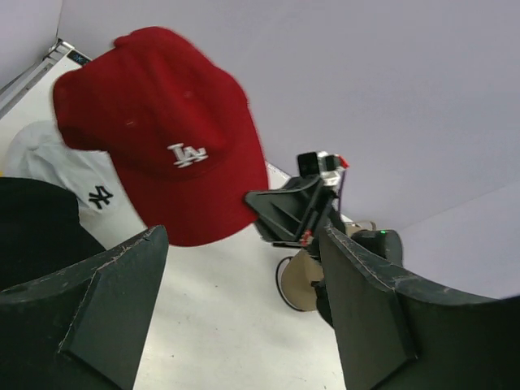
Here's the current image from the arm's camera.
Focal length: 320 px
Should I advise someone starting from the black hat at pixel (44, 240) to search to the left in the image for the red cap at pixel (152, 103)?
no
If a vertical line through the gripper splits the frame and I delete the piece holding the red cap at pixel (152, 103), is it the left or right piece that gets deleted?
left
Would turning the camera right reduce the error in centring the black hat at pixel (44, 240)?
no
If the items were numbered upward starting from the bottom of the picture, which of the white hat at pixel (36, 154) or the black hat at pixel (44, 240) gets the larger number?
the white hat
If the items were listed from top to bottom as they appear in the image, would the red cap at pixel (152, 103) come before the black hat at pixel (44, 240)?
yes
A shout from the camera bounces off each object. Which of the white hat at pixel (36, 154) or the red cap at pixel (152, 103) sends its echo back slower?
the white hat
